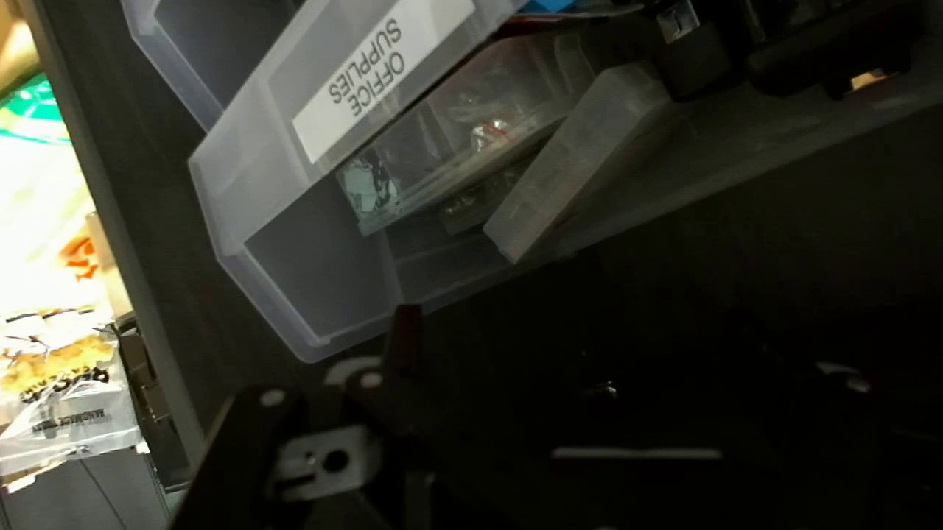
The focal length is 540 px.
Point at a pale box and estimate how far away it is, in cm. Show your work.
Pixel: (575, 158)
Endpoints: (491, 239), (661, 80)
Size in the image = √((661 − 491)² + (239 − 80)²) = 233 px
Actual size ≈ 10.0 cm
Distance from the camera = focal length × actual size / size in the image = 540 × 10.0 / 233 = 23.2 cm
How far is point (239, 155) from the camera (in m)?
0.226
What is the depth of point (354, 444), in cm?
11.3
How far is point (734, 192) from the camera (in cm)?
39.2
